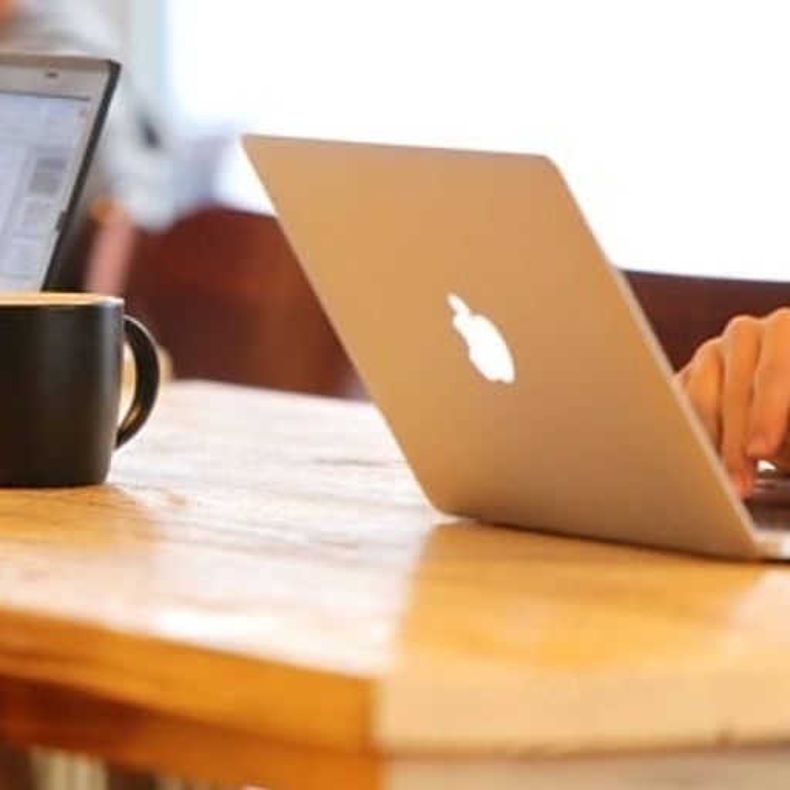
> Work out how far the black ceramic mug is from the camera's viewpoint. [centimetres] Return JSON.
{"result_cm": 213}
